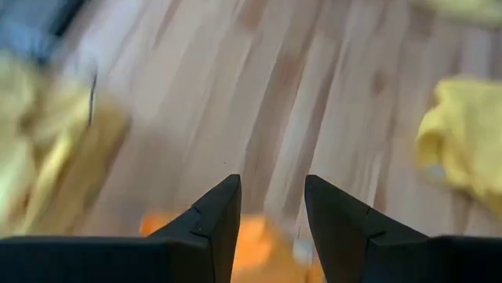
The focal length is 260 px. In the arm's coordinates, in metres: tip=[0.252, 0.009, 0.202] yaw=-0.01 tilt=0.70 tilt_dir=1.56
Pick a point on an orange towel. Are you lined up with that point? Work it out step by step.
Orange towel: at (255, 244)
Spot straight below the gripper: (262, 219)
Error right in the image: about -0.008 m
Error up in the image: about -0.027 m
Image right, in the arm's axes = (cos(yaw), sin(yaw)) = (cos(-0.01), sin(-0.01)) = (1.000, -0.010)
Image up, in the arm's axes = (-sin(yaw), cos(yaw)) = (0.010, 1.000)
Move = error right * image right + error up * image up = -0.008 * (1.000, -0.010) + (-0.027) * (0.010, 1.000) = (-0.008, -0.027) m
Goal = tip + move = (0.252, 0.009) + (-0.008, -0.027) = (0.244, -0.018) m
Distance to move = sqrt((-0.008)^2 + (-0.027)^2) = 0.028 m
Lined up (within 0.02 m)? 0.028 >= 0.02, so no
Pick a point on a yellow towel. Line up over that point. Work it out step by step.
Yellow towel: at (463, 145)
Spot straight below the gripper: (262, 219)
Error right in the image: about 0.255 m
Error up in the image: about 0.088 m
Image right, in the arm's axes = (cos(yaw), sin(yaw)) = (cos(-0.01), sin(-0.01)) = (1.000, -0.010)
Image up, in the arm's axes = (-sin(yaw), cos(yaw)) = (0.010, 1.000)
Move = error right * image right + error up * image up = 0.255 * (1.000, -0.010) + 0.088 * (0.010, 1.000) = (0.256, 0.085) m
Goal = tip + move = (0.252, 0.009) + (0.256, 0.085) = (0.508, 0.094) m
Distance to move = sqrt(0.256^2 + 0.085^2) = 0.270 m
Lined up before the move (within 0.02 m)? 0.270 >= 0.02, so no
